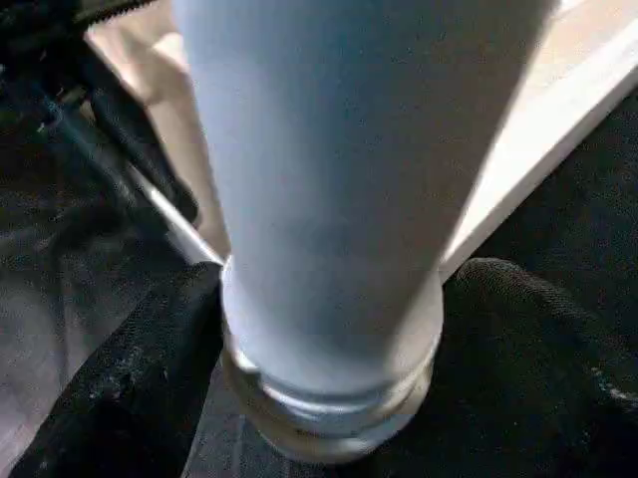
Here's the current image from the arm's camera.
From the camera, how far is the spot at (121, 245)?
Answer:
In this image, the depth of the spot at (121, 245) is roughly 15.7 cm.
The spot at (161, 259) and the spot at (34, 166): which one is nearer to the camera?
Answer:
For the spot at (161, 259) versus the spot at (34, 166), closer to the camera is the spot at (161, 259).
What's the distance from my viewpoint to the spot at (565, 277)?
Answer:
From the lens, the spot at (565, 277) is about 16.4 cm away.
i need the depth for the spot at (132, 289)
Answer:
The spot at (132, 289) lies at roughly 14.5 cm from the camera.
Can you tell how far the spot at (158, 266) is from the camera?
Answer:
The photo places the spot at (158, 266) at a depth of 15.2 cm.
